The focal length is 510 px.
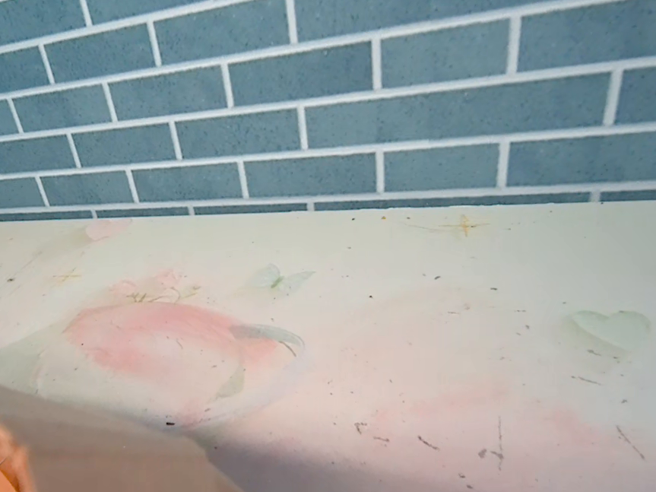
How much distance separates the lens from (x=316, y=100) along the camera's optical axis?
454mm

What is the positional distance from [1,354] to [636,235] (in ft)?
1.453

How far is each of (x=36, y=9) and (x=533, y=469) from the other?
51.5cm

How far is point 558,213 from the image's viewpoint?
0.436 metres

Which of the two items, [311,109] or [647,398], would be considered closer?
[647,398]

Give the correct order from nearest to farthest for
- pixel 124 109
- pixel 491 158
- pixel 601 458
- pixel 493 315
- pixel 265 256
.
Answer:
pixel 601 458 → pixel 493 315 → pixel 265 256 → pixel 491 158 → pixel 124 109

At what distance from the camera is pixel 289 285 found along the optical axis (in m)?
0.375

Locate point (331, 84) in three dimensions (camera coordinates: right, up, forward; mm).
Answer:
(-2, 122, 445)

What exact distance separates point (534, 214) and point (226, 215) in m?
0.254

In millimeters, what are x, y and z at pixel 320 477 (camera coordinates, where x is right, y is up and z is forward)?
(-5, -98, 232)

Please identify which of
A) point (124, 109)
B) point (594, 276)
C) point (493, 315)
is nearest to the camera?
point (493, 315)

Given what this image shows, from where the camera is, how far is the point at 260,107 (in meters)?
0.464

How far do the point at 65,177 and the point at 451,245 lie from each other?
0.402 meters

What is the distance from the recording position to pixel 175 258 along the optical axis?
429mm

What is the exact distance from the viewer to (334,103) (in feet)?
1.484

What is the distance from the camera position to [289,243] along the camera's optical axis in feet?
1.416

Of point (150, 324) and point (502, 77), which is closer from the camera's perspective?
point (150, 324)

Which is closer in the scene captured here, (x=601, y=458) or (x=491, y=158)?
(x=601, y=458)

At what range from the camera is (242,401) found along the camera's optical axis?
0.903 feet

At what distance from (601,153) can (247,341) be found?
0.294 meters

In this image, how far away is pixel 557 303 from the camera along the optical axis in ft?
1.106

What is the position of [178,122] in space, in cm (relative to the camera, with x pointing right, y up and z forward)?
(-14.4, 11.0, 48.3)

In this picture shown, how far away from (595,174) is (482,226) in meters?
0.091
